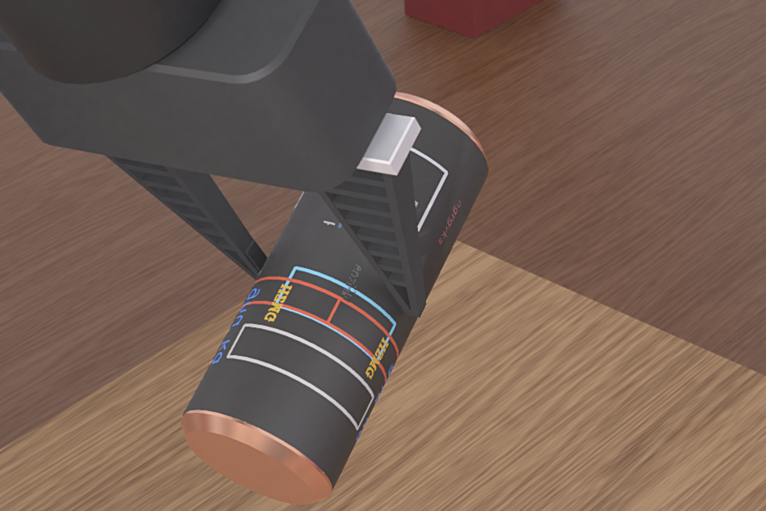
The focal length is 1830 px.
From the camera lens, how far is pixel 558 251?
2709 millimetres

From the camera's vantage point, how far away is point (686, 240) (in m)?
2.72

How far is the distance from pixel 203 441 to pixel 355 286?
68 mm

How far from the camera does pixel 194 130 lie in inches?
19.35

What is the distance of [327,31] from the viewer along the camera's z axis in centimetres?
46.9

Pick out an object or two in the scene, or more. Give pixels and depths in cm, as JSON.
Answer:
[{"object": "can", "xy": [325, 329], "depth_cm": 56.8}]

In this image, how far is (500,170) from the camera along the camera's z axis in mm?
2919

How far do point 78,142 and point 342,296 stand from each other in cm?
9.8

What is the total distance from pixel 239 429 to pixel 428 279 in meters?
0.09

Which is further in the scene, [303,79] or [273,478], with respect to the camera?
[273,478]

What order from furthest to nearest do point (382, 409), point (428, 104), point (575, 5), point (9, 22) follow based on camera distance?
point (575, 5), point (382, 409), point (428, 104), point (9, 22)

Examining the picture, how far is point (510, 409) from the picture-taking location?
102.3cm

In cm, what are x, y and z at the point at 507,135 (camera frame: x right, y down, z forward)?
(20.6, -19.8, 301.4)

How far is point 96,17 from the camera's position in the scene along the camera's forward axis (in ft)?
1.48

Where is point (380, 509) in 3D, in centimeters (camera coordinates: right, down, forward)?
(-0.1, 13.3, 95.6)

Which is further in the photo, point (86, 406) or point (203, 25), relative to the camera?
point (86, 406)

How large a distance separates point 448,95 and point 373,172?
8.680ft

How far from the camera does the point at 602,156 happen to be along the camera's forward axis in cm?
294.2
